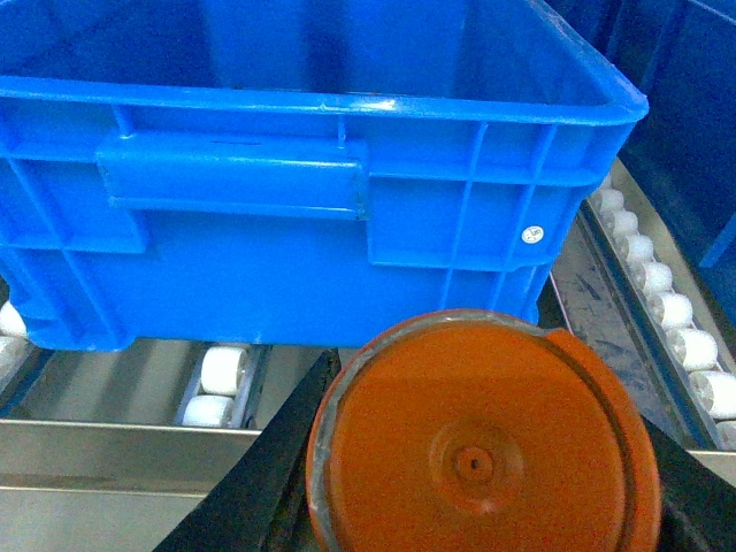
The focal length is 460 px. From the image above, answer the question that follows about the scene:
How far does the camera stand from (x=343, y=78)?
0.556 meters

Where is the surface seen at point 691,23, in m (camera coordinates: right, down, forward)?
(0.261, -0.218, 0.379)

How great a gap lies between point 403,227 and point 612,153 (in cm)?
8.8

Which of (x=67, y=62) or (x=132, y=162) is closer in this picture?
(x=132, y=162)

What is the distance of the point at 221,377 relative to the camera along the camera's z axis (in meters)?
0.277

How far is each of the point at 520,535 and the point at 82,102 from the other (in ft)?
0.638

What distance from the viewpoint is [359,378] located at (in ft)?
0.221

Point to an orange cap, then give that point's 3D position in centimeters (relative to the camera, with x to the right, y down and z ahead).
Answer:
(482,454), at (1.5, 2.3, 6.3)

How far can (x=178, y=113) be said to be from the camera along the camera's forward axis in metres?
0.167

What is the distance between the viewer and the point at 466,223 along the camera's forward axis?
20.1 cm

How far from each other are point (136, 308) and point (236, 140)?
13.2 cm

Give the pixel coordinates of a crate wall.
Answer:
[286, 230]

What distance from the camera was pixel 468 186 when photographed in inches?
7.20

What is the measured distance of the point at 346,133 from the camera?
0.171 meters

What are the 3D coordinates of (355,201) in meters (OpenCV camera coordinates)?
(-0.008, -0.032, 0.177)

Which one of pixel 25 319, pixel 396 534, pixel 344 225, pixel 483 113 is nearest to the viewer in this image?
pixel 396 534

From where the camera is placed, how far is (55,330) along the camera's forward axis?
0.838 ft

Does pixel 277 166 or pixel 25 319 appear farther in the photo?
pixel 25 319

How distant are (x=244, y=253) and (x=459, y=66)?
42.0 centimetres
